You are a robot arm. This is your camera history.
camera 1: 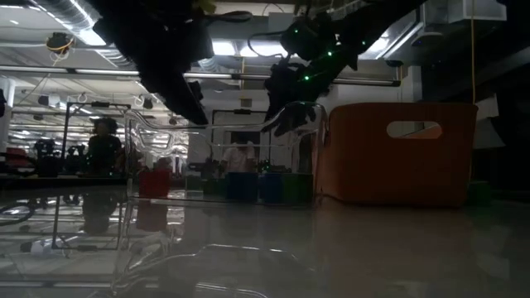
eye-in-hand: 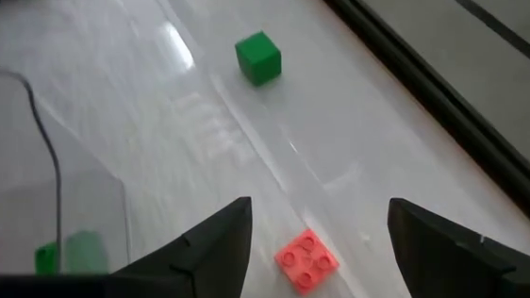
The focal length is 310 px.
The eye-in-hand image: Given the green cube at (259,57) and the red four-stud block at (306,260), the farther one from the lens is the green cube.
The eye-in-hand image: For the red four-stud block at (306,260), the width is 3.3 centimeters.
